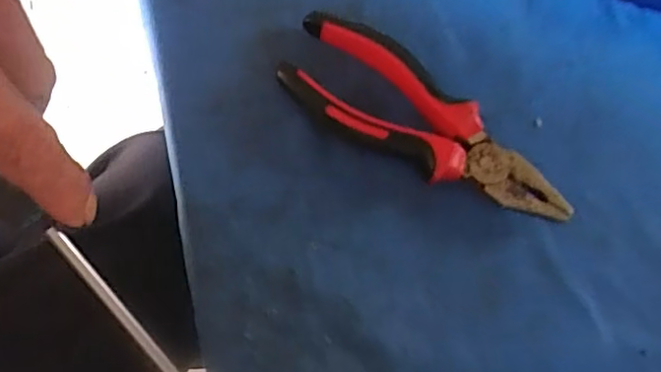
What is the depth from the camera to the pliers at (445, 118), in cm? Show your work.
Edges: (284, 63), (571, 219)
Physical size across the view ≈ 16.6 cm
Apparent size = sqrt((571 - 284)^2 + (219 - 63)^2) = 327 px
Focal length ≈ 610 px
Depth = focal length * physical size / apparent size = 610 * 16.6 / 327 = 31.0 cm
